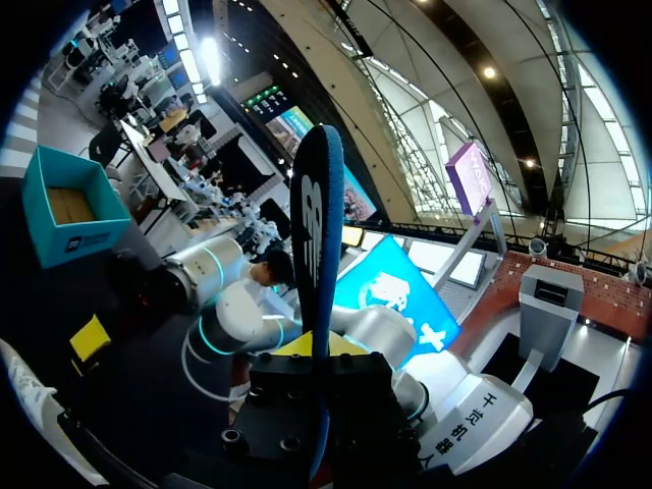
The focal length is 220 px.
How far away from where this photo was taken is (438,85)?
3.31 metres

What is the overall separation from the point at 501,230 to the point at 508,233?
5.878 feet

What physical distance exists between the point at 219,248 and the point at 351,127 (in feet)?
22.48

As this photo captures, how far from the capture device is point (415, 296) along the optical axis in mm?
1381

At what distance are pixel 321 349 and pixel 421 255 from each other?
367.4cm

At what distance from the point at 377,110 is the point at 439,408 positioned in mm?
6836

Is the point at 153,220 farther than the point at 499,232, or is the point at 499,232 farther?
the point at 499,232

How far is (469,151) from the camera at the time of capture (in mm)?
1613

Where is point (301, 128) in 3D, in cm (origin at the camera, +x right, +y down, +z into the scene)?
(-76.3, -399.0, 630.8)

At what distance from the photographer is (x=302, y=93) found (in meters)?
5.92

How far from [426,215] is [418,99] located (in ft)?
10.85

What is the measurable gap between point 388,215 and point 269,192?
151.73 inches

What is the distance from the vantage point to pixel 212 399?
46.9 centimetres

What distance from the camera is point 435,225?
484.8 cm

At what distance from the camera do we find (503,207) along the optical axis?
3455 millimetres

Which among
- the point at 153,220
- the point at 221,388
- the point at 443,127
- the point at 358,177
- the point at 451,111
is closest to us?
the point at 221,388

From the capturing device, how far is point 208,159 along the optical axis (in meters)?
5.09

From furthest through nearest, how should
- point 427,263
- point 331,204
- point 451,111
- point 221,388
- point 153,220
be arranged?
point 451,111 → point 427,263 → point 153,220 → point 221,388 → point 331,204

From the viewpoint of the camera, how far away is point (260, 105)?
19.268ft

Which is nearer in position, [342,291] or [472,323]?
[342,291]

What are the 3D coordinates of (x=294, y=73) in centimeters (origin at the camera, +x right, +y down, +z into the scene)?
(-94.7, -570.4, 523.0)

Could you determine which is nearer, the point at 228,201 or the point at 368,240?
the point at 228,201

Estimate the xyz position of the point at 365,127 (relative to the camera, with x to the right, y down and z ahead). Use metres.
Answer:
(1.287, -3.818, 5.910)
